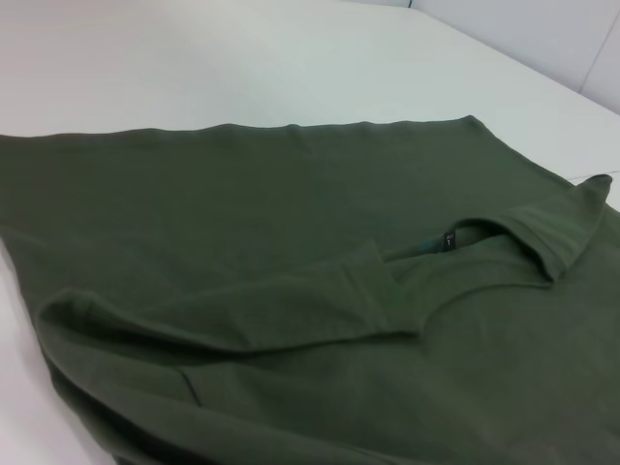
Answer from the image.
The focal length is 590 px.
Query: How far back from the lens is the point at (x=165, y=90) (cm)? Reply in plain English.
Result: The point at (x=165, y=90) appears at a camera distance of 55.4 cm.
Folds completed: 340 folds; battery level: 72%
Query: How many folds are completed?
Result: 340 folds have been completed.
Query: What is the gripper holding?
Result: Nothing visible; no gripper in view
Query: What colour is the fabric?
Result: Dark green
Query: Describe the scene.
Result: A dark green piece of fabric, which looks like a garment, lies spread out on a white surface. Parts of it are folded and rumpled, and a small dark tag shows near one of the folds.
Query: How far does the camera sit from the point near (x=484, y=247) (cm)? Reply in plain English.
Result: Measured from the camera, the point near (x=484, y=247) is 45.1 cm away.
